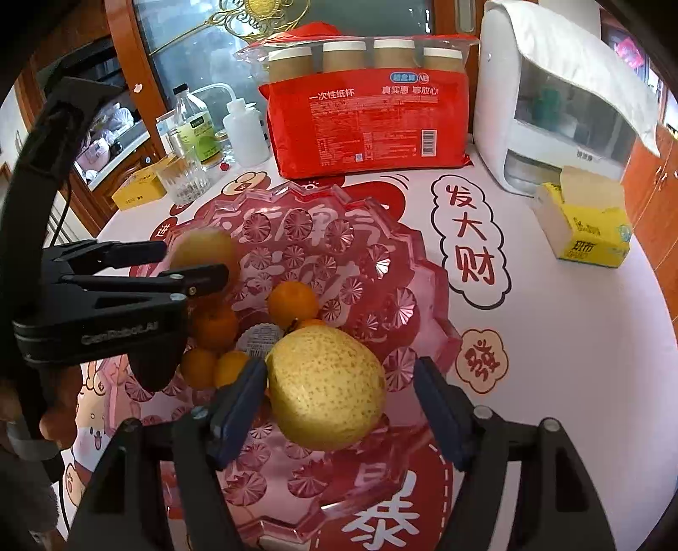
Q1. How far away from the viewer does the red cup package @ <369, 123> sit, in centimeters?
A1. ~27.9 cm

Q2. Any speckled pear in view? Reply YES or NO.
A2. YES

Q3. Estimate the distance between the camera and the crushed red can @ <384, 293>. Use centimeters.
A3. not visible

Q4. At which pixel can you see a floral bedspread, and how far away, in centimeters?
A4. not in the image

